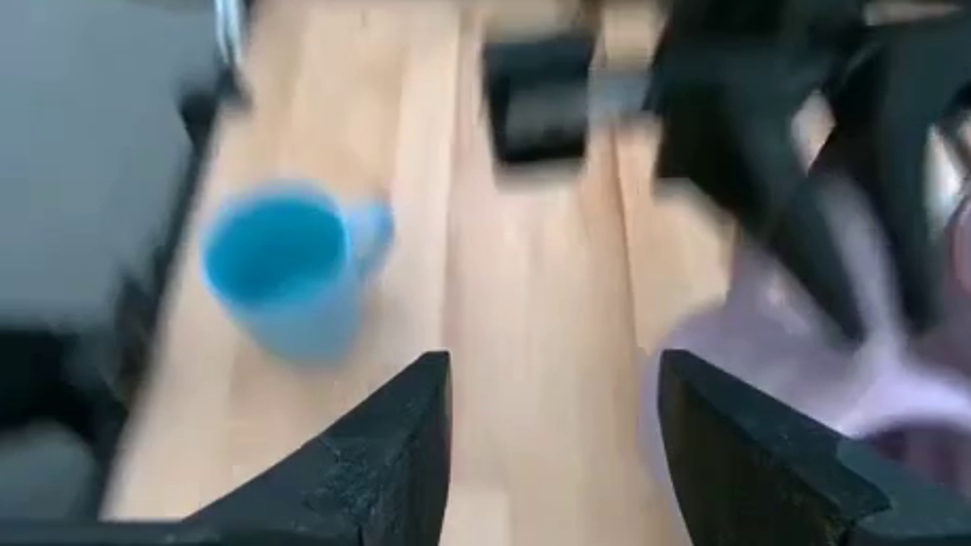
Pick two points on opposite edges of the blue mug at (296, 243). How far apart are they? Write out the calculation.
Real size ≈ 9.9 cm
Opposite edges: (260, 341), (317, 189)
Apparent size = √((317 − 260)² + (341 − 189)²) = 162 px
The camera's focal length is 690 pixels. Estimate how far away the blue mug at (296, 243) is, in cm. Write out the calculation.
Distance = focal length × real size / apparent size = 690 × 9.9 / 162 = 42.2 cm
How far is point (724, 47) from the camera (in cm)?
18.7
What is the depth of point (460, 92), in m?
0.612
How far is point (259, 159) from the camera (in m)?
0.565
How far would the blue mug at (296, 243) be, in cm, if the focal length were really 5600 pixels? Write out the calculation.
Distance = focal length × real size / apparent size = 5600 × 9.9 / 162 = 342.2 cm
